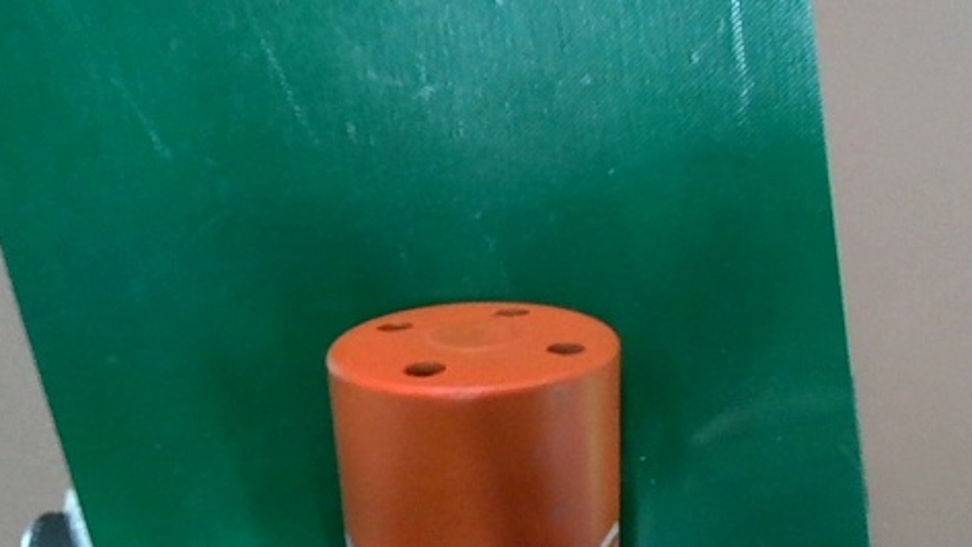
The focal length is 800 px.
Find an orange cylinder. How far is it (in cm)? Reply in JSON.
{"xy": [477, 412], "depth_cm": 11.0}
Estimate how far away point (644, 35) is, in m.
0.143
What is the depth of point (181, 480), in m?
0.142
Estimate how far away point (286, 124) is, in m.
0.136
